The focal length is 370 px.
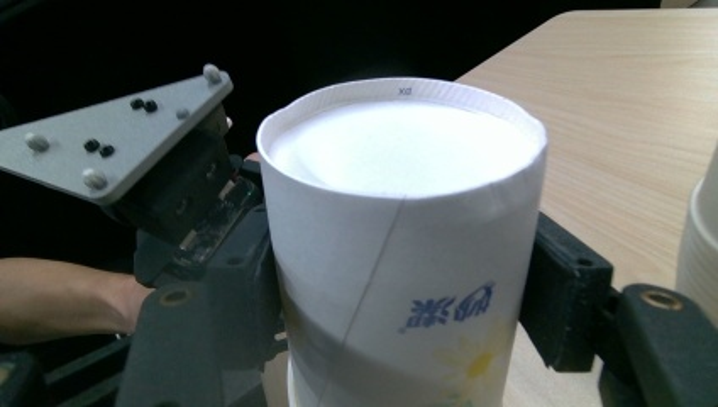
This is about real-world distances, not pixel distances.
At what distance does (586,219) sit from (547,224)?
223 millimetres

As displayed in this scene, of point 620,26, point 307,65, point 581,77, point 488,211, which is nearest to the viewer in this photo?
point 488,211

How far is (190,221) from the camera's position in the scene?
0.159 metres

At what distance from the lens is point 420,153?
2.89 inches

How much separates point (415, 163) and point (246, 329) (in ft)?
0.151

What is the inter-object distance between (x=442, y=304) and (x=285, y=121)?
0.166ft

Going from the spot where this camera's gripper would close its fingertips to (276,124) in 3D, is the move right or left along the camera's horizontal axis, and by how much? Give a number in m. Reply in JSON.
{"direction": "left", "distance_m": 0.026}

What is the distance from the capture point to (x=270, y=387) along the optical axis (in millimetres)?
282

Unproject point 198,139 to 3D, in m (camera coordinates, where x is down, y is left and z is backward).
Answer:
(-0.026, 0.065, -0.149)

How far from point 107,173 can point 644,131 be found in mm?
385

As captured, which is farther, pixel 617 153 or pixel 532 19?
pixel 532 19

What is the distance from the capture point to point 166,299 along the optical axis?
2.58 inches

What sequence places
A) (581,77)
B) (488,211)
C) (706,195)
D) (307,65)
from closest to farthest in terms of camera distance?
(488,211) → (706,195) → (581,77) → (307,65)

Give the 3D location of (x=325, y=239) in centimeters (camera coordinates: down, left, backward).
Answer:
(0.6, 0.5, -6.2)

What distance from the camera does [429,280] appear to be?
0.202 ft

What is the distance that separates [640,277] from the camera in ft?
0.737

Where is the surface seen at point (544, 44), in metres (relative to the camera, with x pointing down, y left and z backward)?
(-0.218, -0.257, -0.505)

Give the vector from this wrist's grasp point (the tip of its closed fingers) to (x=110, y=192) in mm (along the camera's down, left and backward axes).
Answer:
(-10, 90, -8)

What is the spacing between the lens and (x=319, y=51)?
2.550ft

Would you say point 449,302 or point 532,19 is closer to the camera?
point 449,302

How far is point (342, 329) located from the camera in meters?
0.069

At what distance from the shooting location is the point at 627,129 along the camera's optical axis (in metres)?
0.323

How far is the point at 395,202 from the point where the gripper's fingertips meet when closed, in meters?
0.058

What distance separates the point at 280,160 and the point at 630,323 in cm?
6.8

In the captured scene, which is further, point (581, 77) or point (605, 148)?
point (581, 77)

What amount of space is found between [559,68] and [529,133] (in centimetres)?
44.9

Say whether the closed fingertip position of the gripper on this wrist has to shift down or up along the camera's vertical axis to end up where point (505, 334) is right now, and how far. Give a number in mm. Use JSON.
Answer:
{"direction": "down", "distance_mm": 21}
